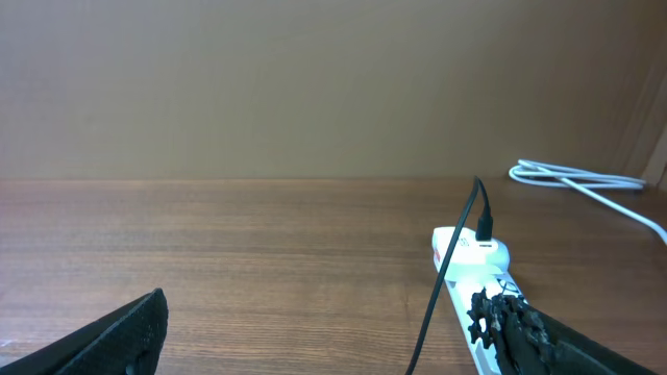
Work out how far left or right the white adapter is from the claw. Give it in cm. 14.4 centimeters right
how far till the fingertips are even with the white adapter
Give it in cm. 19.6 centimeters
